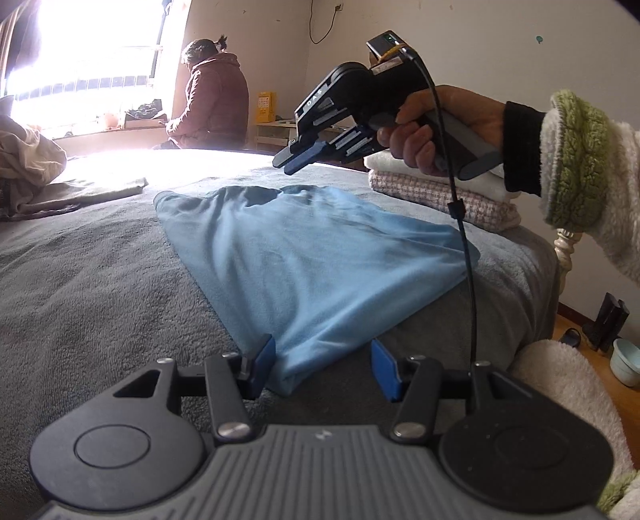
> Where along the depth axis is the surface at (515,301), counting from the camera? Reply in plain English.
That's 0.28 m.
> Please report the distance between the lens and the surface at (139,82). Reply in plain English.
About 2.06 m.
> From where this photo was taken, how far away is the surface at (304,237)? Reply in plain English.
Roughly 0.28 m.
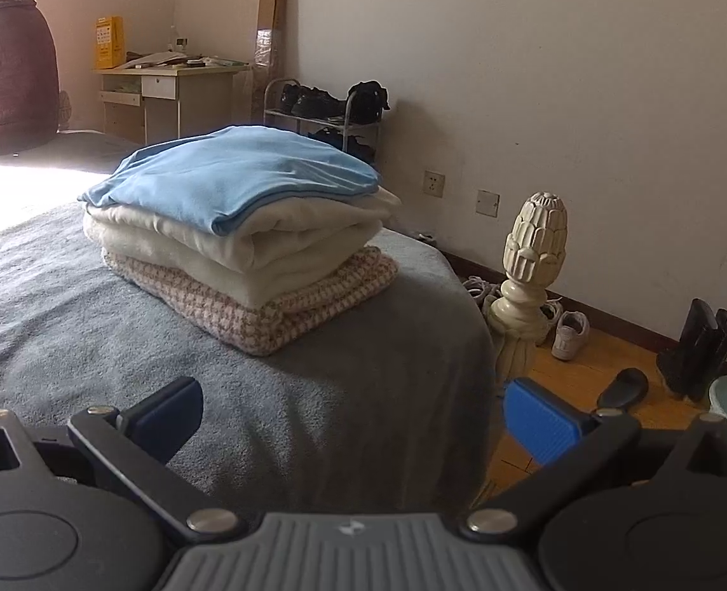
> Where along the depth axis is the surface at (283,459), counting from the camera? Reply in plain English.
That's 0.35 m.
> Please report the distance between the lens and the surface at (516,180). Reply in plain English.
About 1.62 m.
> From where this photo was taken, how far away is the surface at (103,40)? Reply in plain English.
Roughly 1.89 m.
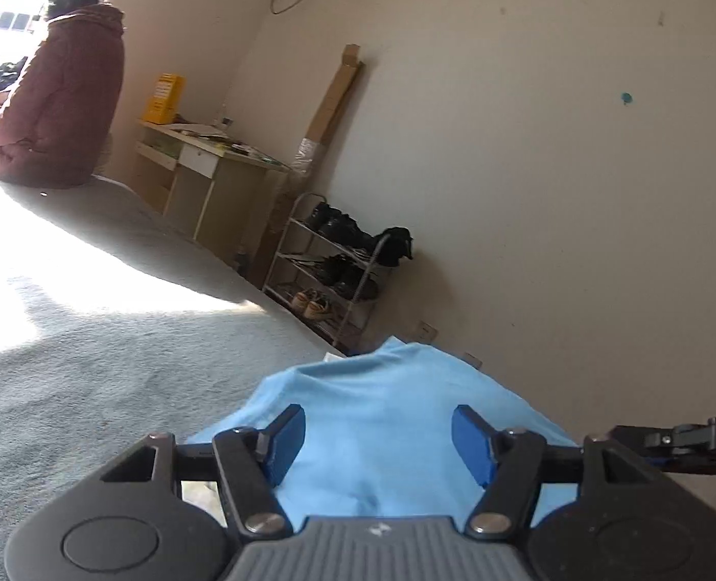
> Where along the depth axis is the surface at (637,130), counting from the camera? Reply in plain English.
That's 1.13 m.
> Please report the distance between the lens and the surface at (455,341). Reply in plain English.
About 1.55 m.
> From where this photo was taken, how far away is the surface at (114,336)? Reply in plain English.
Roughly 0.31 m.
